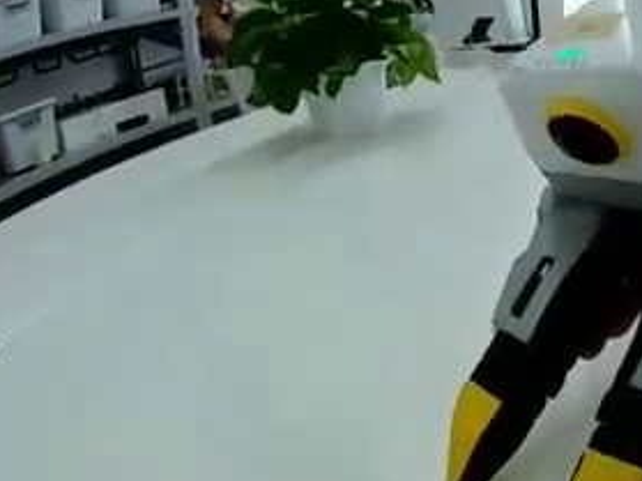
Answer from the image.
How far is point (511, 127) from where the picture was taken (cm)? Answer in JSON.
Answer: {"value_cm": 73.5}
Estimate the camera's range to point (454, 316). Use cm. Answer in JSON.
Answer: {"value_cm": 28.2}
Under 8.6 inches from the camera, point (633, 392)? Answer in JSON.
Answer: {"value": true}
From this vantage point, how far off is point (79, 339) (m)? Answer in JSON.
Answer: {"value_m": 0.347}
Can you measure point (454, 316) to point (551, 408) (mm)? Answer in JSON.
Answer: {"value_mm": 95}
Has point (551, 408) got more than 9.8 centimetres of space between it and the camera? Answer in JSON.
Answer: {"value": true}
